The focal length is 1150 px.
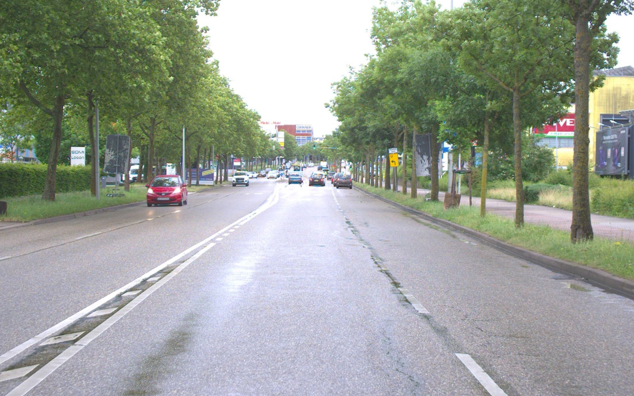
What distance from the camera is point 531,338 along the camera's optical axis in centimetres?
1123

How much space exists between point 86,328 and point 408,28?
43627 mm

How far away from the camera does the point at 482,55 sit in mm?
31424

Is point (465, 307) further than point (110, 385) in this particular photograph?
Yes

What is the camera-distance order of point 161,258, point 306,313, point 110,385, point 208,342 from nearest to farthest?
point 110,385, point 208,342, point 306,313, point 161,258

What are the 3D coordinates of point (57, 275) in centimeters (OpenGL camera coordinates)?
(-377, -112, -1672)

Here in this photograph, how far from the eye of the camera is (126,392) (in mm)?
7998

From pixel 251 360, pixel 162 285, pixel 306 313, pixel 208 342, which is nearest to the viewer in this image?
pixel 251 360

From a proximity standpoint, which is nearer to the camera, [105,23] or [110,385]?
[110,385]

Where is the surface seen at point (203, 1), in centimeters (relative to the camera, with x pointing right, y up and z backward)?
(-455, 785, -4624)

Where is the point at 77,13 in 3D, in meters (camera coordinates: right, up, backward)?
(-8.38, 6.43, -40.32)

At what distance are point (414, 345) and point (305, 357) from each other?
1374 mm

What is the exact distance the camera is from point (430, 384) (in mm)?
8652

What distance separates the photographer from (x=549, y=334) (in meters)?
11.8

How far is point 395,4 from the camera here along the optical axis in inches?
2384

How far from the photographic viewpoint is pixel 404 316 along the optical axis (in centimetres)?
1267

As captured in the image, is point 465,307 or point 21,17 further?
point 21,17

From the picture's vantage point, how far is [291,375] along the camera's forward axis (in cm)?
871

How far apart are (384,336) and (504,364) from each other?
60.1 inches

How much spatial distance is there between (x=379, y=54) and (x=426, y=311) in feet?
165

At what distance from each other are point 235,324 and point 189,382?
3.23 metres

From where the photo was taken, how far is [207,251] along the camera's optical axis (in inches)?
852

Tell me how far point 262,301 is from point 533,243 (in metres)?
13.0
